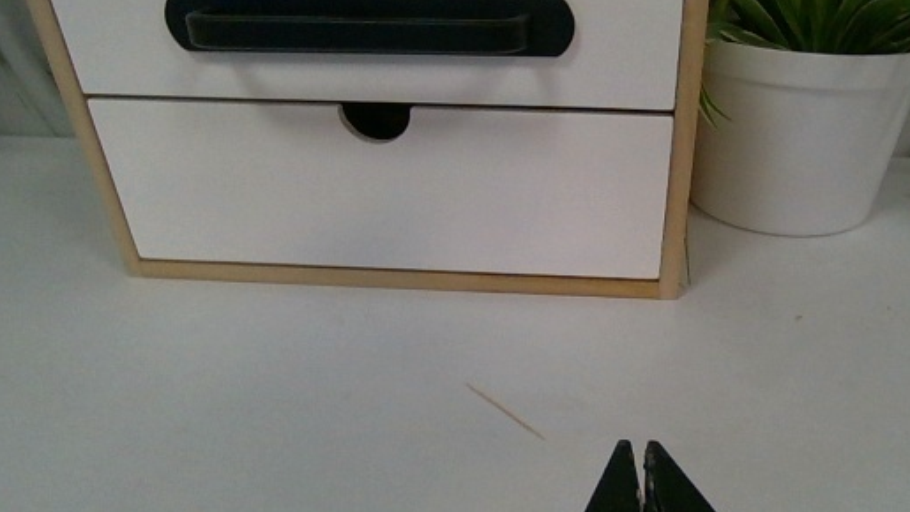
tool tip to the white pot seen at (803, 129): 41 centimeters.
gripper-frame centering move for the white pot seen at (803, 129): Right 15 centimeters, down 7 centimeters.
